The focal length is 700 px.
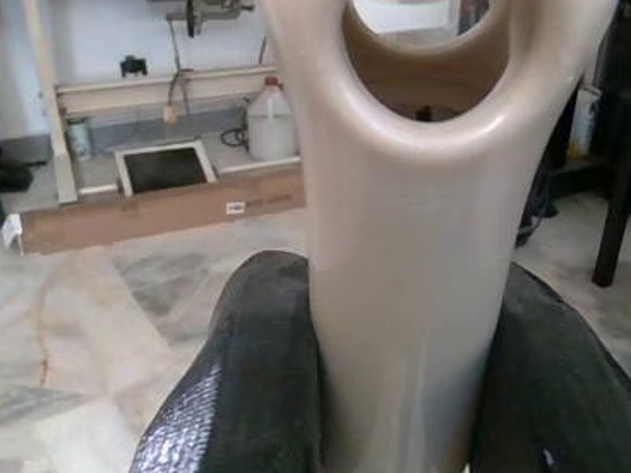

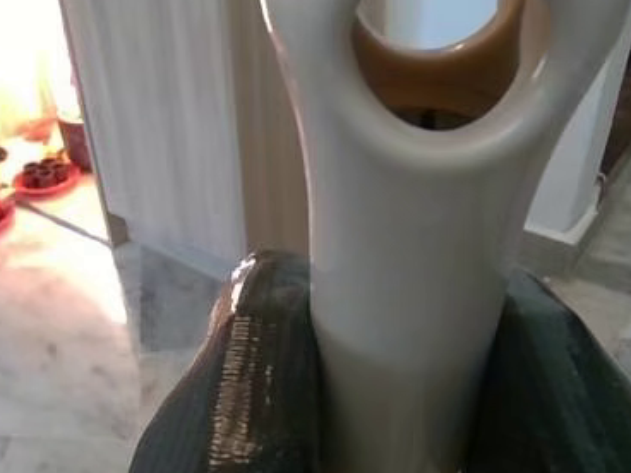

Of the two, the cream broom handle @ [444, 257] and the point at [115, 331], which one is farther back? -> the point at [115, 331]
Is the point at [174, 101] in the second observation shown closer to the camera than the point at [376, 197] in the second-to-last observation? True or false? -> false
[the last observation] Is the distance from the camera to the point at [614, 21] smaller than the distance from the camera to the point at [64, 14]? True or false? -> true
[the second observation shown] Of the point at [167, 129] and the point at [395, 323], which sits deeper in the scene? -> the point at [167, 129]
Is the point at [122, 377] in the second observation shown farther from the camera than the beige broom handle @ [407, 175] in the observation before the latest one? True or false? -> true
